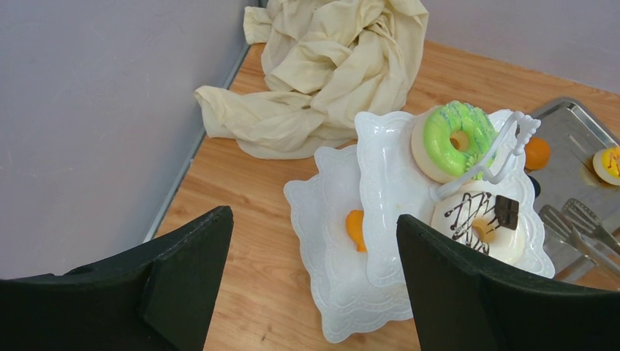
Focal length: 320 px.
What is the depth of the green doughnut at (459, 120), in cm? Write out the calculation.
Real size ≈ 5.8 cm
Edge pixels: (432, 160), (481, 110)
Apparent size = √((481 − 432)² + (160 − 110)²) = 70 px
Depth = focal length × real size ÷ apparent size = 320 × 5.8 ÷ 70 = 26.5 cm
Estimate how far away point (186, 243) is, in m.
0.10
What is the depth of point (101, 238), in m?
0.43
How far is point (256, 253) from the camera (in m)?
0.49
